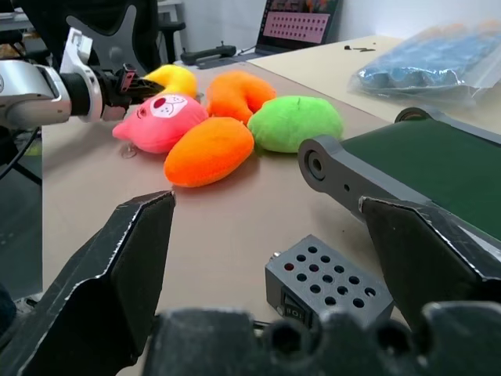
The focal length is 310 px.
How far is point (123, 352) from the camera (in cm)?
6.5
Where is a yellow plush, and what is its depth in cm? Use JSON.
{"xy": [176, 78], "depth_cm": 45.9}
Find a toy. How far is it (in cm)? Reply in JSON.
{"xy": [218, 145], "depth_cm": 29.5}
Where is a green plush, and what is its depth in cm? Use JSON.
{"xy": [287, 121], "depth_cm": 32.8}
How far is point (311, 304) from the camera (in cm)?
16.0
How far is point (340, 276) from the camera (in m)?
0.173
